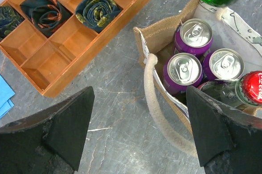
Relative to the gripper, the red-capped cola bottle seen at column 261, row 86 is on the right.
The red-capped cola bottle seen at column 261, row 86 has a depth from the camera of 134 millimetres.
